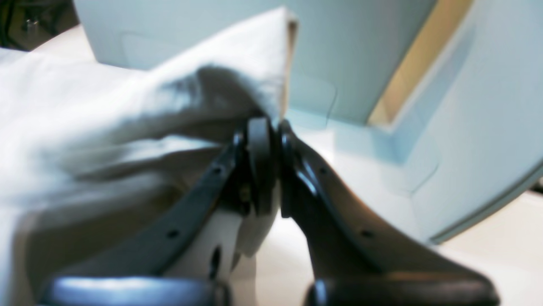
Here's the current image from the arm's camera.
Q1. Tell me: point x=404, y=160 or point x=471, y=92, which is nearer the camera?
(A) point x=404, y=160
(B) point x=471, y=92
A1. B

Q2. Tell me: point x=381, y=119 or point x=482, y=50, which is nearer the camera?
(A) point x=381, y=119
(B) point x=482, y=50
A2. B

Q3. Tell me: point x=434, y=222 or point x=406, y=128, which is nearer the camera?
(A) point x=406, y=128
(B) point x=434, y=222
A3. B

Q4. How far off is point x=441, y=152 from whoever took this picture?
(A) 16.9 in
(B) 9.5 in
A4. A

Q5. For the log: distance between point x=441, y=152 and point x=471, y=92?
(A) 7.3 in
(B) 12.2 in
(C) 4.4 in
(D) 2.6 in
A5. C

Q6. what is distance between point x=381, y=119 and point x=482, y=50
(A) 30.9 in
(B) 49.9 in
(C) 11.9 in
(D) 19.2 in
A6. C

